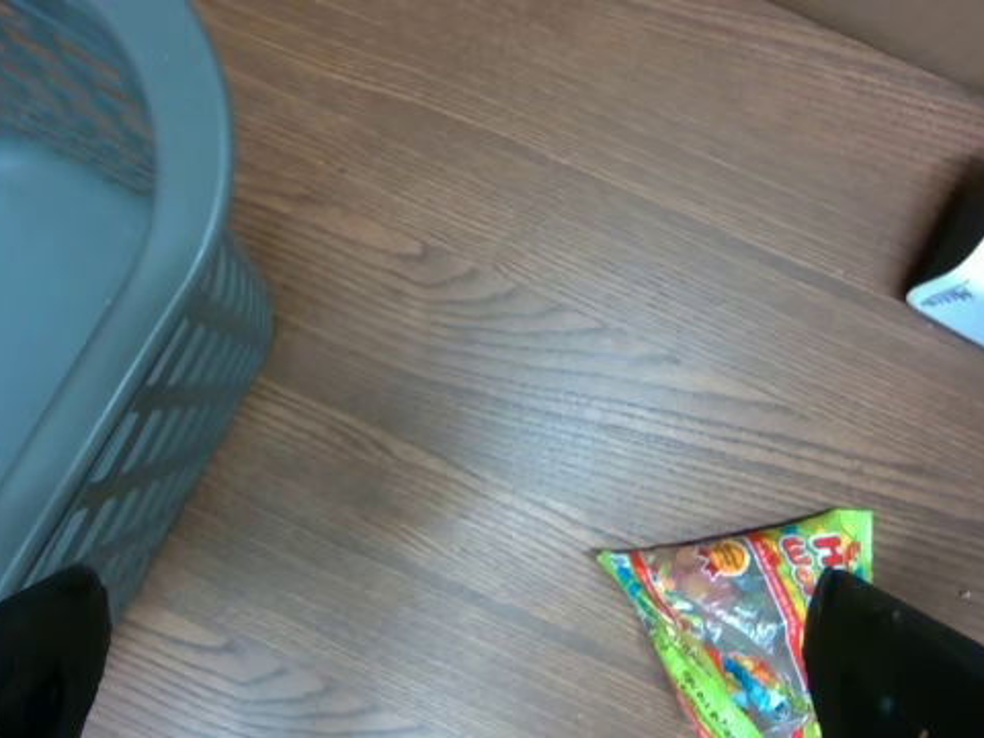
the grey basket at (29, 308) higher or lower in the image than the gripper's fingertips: higher
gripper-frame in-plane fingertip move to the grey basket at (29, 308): 27.7 cm left, then 8.0 cm down
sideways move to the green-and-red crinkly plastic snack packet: 17.2 cm right
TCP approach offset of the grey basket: 33.4 cm
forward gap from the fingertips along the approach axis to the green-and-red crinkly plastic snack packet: 25.3 cm
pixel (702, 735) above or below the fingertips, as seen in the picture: below
